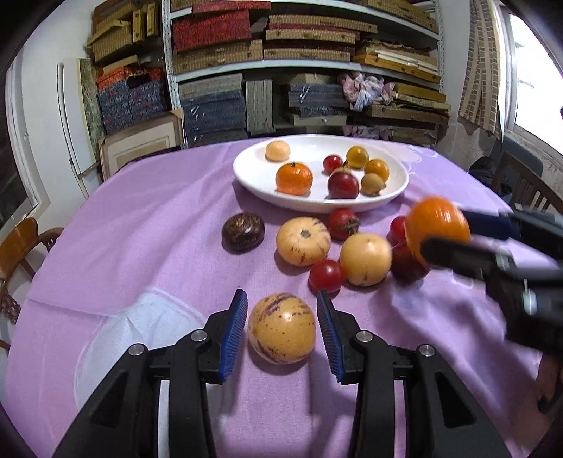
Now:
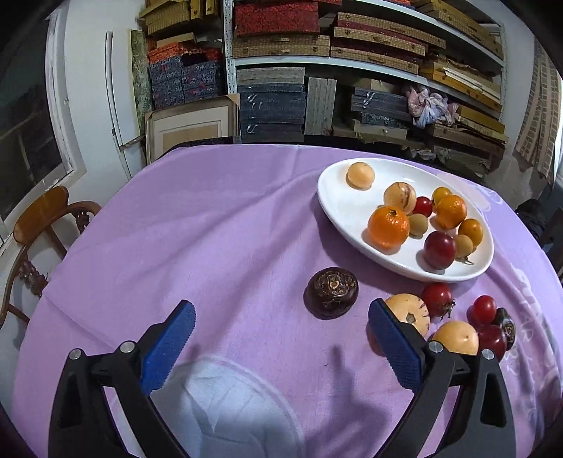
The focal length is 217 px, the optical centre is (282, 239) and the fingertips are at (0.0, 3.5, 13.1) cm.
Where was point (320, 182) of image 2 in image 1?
[236, 160]
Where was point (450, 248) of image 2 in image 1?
[350, 182]
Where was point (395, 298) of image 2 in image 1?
[291, 221]
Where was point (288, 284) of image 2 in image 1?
[207, 234]
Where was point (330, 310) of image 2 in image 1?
[239, 243]
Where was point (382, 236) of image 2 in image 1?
[288, 186]
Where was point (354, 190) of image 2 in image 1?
[272, 163]
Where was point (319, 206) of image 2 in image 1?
[235, 177]
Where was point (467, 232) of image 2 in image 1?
[373, 170]
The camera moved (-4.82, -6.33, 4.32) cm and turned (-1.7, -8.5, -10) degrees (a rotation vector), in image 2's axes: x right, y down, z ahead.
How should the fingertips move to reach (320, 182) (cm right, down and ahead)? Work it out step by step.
Same point in image 1: (236, 160)
Lens distortion: too large to triangulate
Estimated depth: about 26.0 cm
Right of the camera: about 4.6 cm
Down from the camera: about -7.1 cm
From the fingertips = (right, down, depth) - fingertips = (4.6, -7.1, 26.0) - (0.0, 3.5, 13.1) = (4.6, -10.6, 12.9) cm
Between the fingers? no
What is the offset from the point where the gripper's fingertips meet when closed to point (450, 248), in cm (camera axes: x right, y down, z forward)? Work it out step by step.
Same point in image 1: (350, 182)
Lens distortion: too large to triangulate
Estimated depth: about 16.8 cm
Right of the camera: about 16.7 cm
Down from the camera: about 0.9 cm
From the fingertips = (right, down, depth) - fingertips = (16.7, 0.9, 16.8) - (0.0, 3.5, 13.1) = (16.7, -2.6, 3.7) cm
Between the fingers? no
